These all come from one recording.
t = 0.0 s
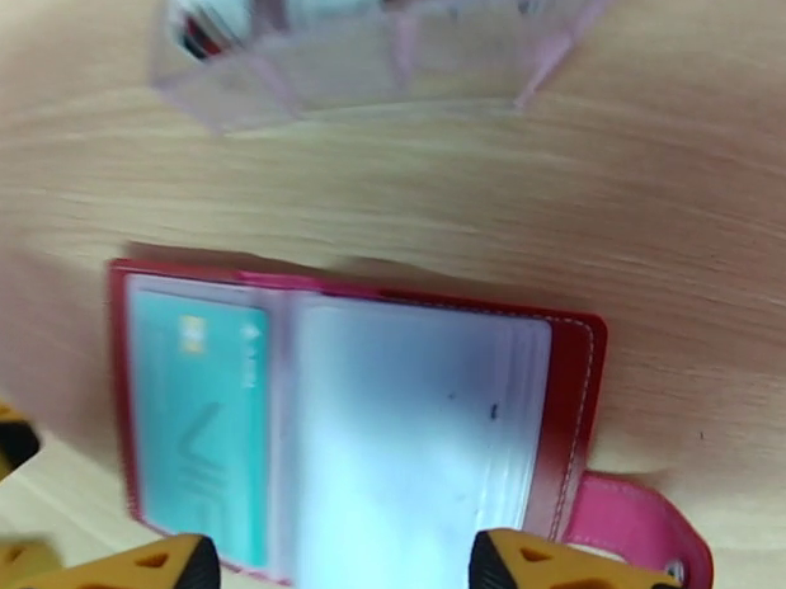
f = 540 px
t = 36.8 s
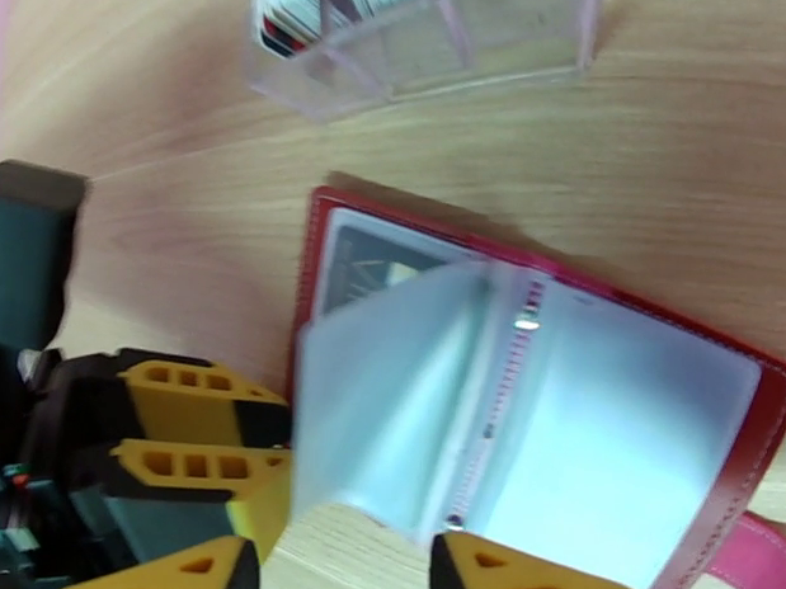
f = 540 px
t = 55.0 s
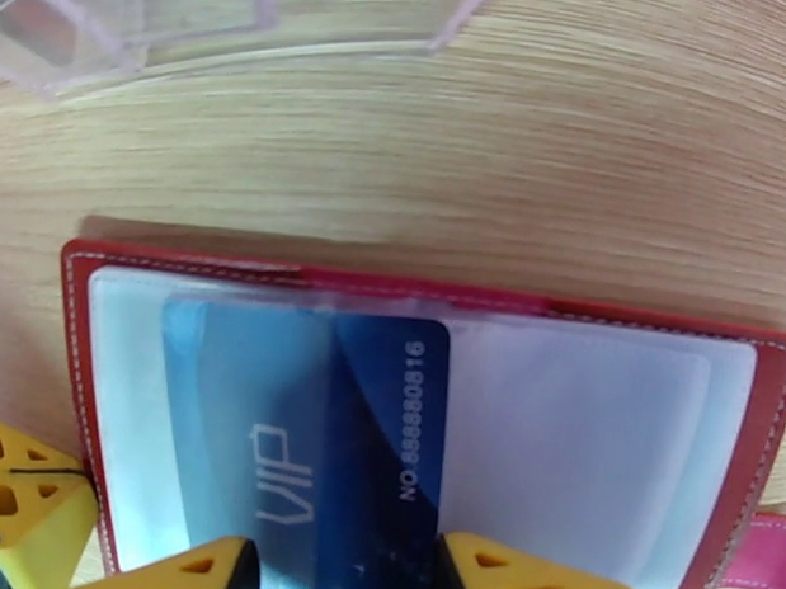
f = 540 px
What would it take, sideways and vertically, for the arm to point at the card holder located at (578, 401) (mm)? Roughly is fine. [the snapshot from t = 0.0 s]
Right: 55 millimetres, up: 9 millimetres
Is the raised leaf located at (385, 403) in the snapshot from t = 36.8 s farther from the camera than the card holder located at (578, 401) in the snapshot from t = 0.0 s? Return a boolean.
True
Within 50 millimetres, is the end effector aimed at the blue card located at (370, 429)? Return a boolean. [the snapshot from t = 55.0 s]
True
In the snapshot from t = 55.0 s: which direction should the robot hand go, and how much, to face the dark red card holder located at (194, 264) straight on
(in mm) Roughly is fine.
Left: 29 millimetres, up: 44 millimetres
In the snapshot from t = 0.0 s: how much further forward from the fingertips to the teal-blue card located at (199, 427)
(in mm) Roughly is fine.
Approx. 66 millimetres
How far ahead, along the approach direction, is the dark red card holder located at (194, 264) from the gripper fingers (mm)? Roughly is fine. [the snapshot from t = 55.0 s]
Approx. 34 millimetres
